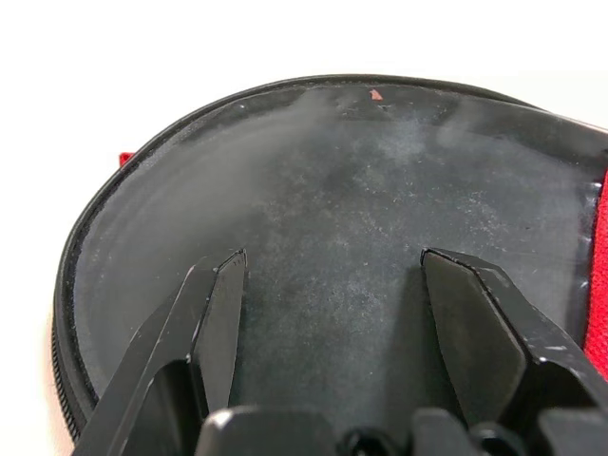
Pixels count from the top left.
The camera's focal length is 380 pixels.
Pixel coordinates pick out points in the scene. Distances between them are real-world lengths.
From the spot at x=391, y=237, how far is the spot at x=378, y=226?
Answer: 0.6 cm
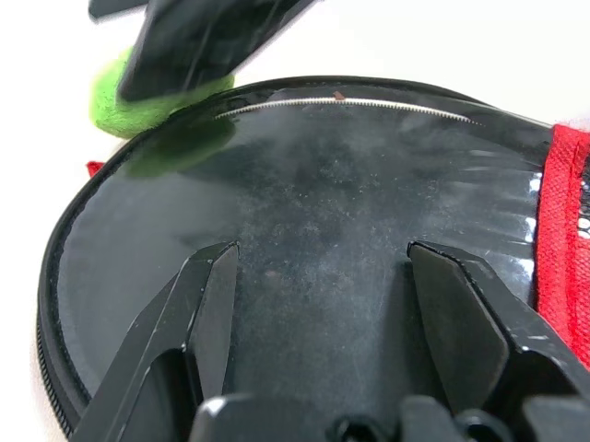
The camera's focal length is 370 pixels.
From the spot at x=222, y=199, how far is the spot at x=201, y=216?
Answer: 1.1 cm
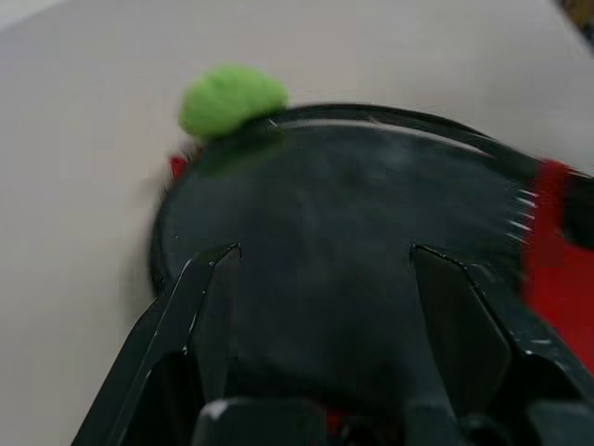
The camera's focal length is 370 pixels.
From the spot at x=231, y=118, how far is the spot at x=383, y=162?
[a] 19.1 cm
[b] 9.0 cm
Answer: b
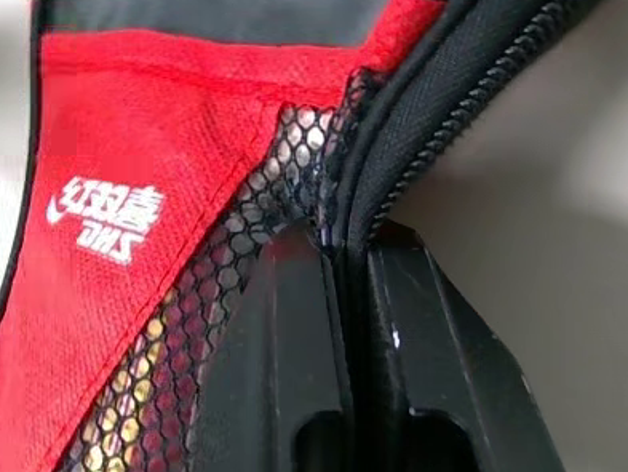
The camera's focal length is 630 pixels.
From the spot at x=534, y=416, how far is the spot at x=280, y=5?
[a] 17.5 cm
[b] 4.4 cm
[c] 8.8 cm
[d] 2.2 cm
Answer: c
